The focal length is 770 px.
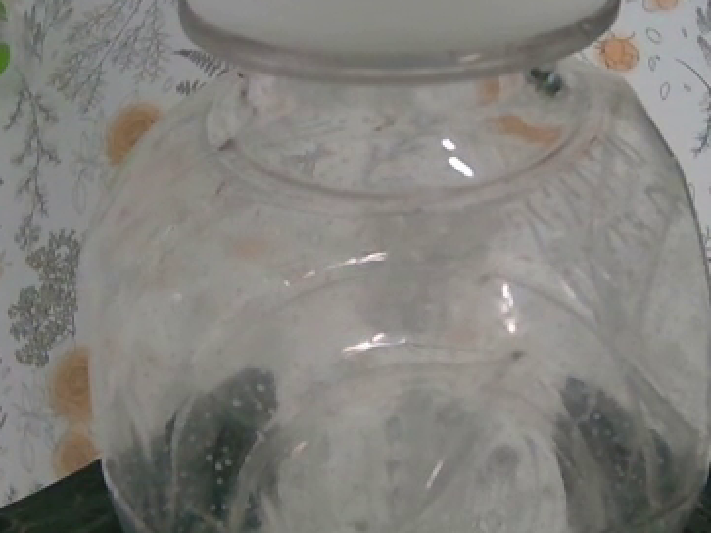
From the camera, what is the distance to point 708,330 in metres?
0.360

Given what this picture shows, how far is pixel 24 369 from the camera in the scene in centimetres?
45.7

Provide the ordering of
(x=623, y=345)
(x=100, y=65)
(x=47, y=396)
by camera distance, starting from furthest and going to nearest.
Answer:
(x=100, y=65) > (x=47, y=396) > (x=623, y=345)

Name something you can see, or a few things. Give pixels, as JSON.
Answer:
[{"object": "clear bottle", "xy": [408, 406]}]

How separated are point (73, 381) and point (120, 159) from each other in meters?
0.132

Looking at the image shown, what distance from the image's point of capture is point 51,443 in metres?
0.442

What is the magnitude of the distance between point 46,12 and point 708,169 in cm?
40.8

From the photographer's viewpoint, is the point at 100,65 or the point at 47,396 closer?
the point at 47,396

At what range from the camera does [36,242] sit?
471mm

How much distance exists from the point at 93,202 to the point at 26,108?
0.082 metres

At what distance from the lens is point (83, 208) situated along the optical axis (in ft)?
1.529

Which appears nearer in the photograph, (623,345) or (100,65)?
(623,345)

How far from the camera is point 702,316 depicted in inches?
14.21

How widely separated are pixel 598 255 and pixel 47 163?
0.330 meters

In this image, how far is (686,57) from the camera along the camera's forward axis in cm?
38.5

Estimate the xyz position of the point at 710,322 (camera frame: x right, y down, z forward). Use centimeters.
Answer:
(17.3, 2.7, 36.2)

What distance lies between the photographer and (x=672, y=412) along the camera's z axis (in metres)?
0.344

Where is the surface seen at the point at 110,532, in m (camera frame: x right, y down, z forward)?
(-0.024, 0.027, 0.077)
